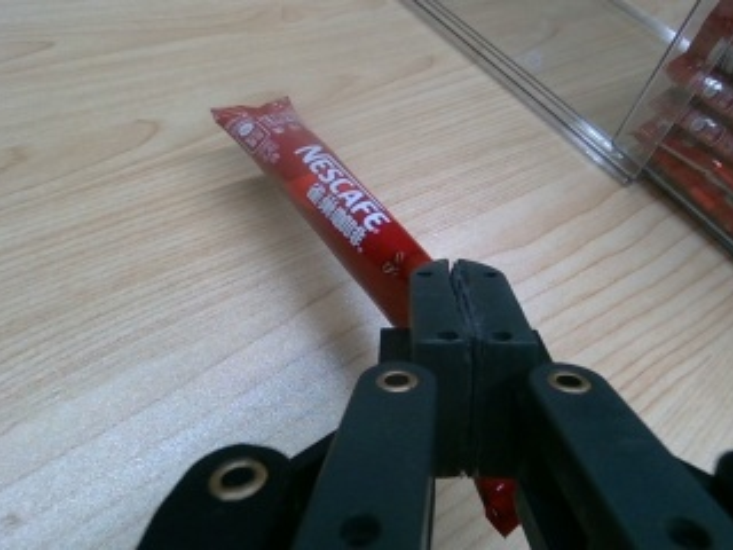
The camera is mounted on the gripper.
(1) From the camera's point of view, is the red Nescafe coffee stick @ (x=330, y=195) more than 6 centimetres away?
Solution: yes
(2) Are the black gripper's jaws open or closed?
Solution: The tips of the gripper's jaws are closed together.
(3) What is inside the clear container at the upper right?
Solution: Several red packets are inside the clear container.
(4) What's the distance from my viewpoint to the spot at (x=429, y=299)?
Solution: 9.2 centimetres
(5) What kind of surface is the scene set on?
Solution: It is set on a light surface with a wood-grain pattern.
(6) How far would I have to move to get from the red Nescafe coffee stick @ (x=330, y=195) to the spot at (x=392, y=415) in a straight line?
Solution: 7.7 centimetres
